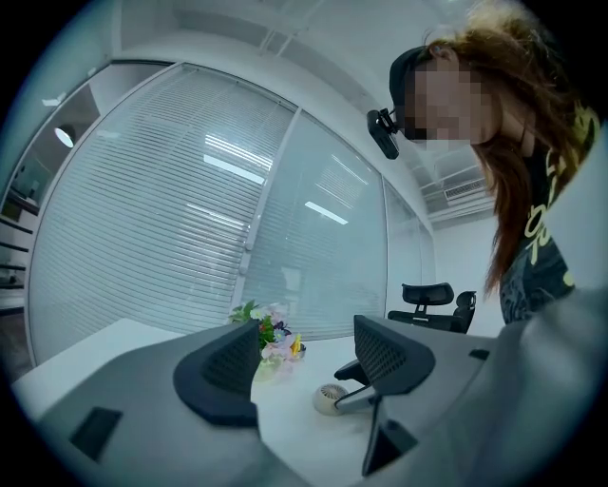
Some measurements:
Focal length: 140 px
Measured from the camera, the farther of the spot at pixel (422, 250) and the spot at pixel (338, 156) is the spot at pixel (422, 250).
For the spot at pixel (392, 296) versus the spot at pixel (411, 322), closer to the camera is the spot at pixel (411, 322).
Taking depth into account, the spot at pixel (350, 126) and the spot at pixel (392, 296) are 178.6 centimetres apart.
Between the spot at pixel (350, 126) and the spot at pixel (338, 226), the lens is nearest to the spot at pixel (338, 226).
